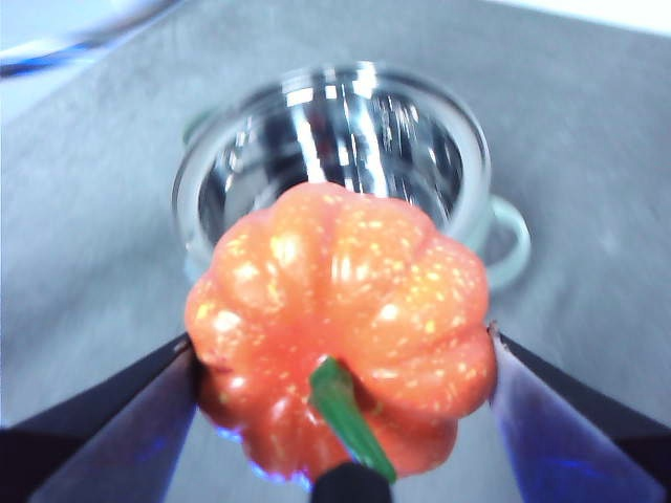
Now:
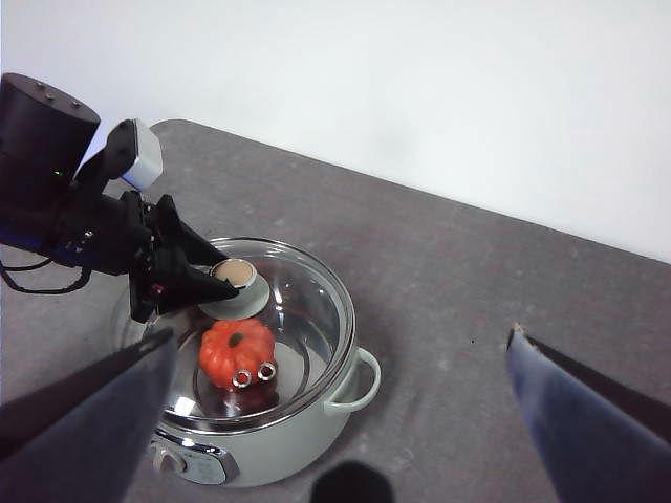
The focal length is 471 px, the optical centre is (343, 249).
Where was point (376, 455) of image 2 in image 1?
hidden
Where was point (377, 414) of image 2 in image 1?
[511, 305]
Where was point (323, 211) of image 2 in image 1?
[436, 48]
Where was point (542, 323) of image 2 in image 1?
out of view
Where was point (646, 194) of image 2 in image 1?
out of view
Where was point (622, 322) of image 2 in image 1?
out of view
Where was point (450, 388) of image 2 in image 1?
[620, 274]
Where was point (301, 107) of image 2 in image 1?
out of view
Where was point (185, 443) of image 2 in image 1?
hidden
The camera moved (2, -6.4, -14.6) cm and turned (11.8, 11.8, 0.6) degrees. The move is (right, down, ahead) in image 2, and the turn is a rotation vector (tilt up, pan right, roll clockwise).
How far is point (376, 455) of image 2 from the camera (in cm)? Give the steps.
Same point in image 1: hidden, so can't triangulate
Depth by eye ≈ 52.5 cm
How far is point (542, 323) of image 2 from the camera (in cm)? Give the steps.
Same point in image 1: out of view, so can't triangulate
Depth by eye ≈ 65.8 cm
